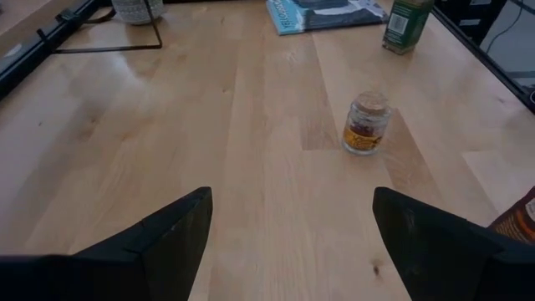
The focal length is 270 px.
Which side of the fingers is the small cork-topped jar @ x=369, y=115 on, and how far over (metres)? Close to 0.084m to the right.
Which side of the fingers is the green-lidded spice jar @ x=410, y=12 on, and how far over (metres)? Close to 0.193m to the right.
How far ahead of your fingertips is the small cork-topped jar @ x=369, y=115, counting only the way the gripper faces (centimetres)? That'd be 15.9cm.
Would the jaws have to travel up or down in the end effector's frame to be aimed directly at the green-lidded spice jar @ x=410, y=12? You'd move up.
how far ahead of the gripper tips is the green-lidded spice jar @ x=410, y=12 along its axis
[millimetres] Looks like 340mm.
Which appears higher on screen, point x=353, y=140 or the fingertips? In the picture, point x=353, y=140 appears higher than the fingertips.
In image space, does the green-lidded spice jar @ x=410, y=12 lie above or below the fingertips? In the shot, the green-lidded spice jar @ x=410, y=12 is above the fingertips.
